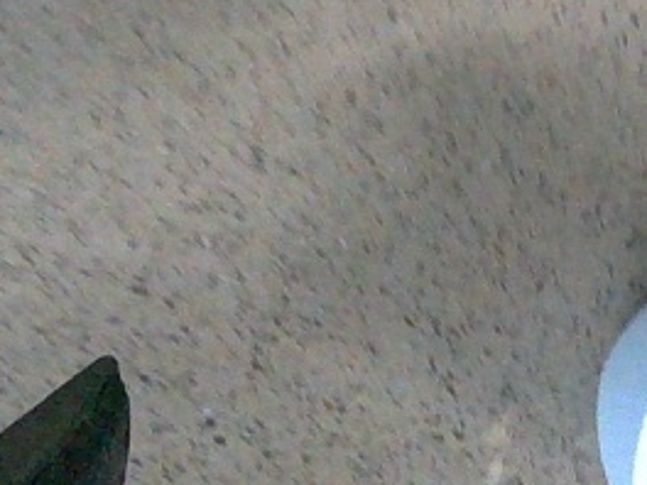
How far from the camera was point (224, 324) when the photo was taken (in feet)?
0.866

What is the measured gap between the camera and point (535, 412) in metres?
0.251

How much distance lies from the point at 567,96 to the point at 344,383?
0.317 feet

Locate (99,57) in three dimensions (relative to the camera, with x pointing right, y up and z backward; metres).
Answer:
(-0.061, 0.051, -0.275)

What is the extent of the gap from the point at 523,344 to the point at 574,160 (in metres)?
0.051

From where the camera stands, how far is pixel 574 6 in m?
0.259

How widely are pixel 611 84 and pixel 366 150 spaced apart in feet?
0.225

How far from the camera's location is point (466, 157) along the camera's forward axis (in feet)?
0.851

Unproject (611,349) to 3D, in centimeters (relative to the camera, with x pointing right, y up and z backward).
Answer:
(7.5, -2.8, -25.0)

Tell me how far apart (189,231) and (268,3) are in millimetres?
66

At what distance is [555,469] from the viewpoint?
249mm

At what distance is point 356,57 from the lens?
0.266 m

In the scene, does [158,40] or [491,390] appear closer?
[491,390]

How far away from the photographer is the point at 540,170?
0.256 metres

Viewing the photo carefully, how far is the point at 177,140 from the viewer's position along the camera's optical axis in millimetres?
270

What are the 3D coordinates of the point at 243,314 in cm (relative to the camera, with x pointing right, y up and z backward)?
(-2.0, -1.9, -26.3)

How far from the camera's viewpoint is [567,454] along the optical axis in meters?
0.249

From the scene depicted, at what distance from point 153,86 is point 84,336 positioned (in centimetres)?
6.9

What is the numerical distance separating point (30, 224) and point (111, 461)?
185 millimetres

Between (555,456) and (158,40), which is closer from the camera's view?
(555,456)
